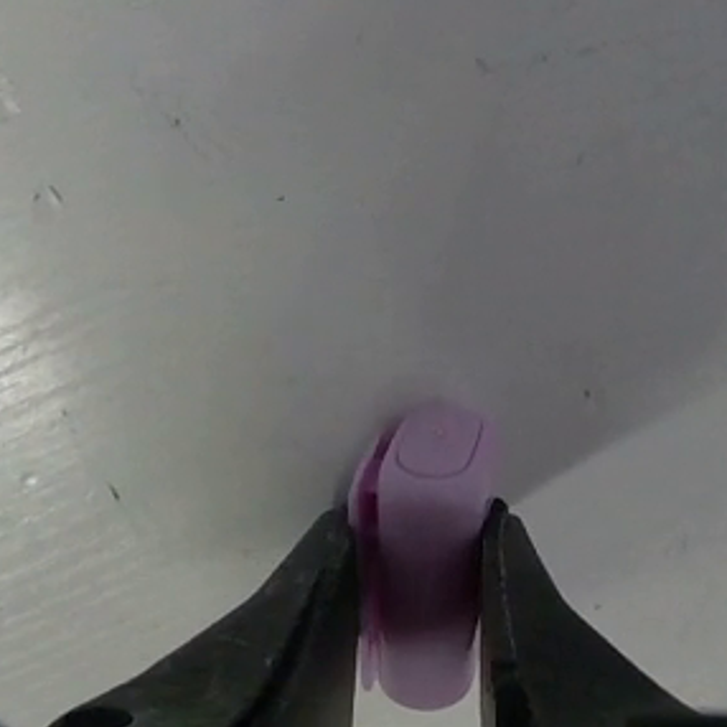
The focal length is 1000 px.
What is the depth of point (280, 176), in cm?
12.2
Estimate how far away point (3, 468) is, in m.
0.132
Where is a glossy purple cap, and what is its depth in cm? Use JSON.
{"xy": [420, 494], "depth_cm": 13.2}
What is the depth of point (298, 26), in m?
0.114
